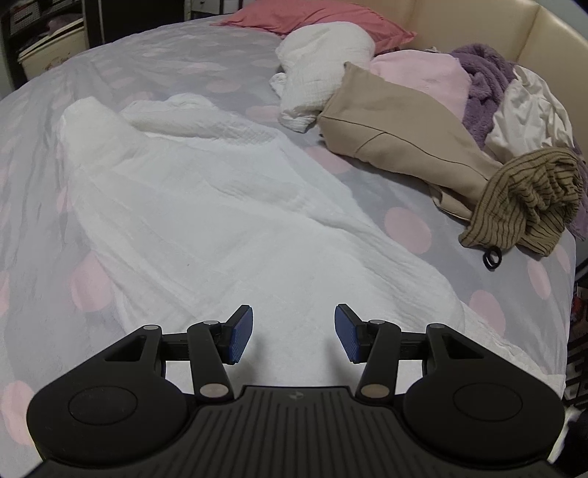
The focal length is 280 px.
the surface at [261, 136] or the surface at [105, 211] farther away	the surface at [261, 136]
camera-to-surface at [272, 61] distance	59 centimeters
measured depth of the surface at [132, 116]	39 centimeters
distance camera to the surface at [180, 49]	63 centimeters
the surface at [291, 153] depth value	36 centimeters
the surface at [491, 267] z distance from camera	29 centimeters
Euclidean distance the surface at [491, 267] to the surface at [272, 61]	67 centimeters
